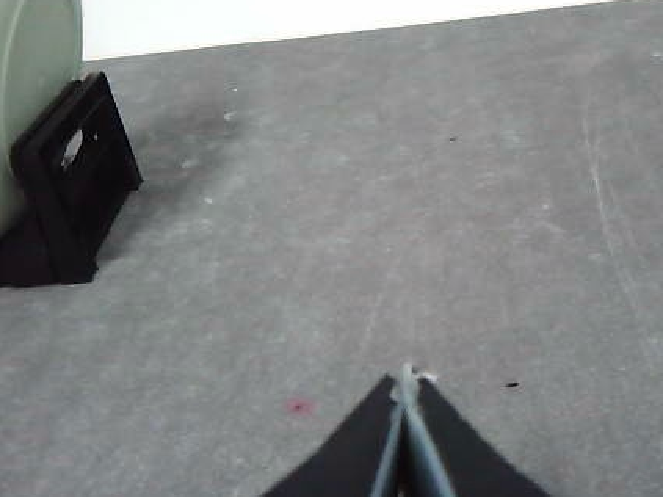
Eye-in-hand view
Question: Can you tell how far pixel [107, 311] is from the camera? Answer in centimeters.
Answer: Around 37.2 cm

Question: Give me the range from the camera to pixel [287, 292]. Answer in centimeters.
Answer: Around 36.1 cm

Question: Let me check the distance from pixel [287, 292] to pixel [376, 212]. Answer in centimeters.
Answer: Around 8.4 cm

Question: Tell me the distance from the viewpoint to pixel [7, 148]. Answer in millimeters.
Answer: Around 362 mm

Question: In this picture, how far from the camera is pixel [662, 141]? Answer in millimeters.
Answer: Around 431 mm

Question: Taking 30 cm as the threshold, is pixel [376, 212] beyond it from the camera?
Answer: Yes

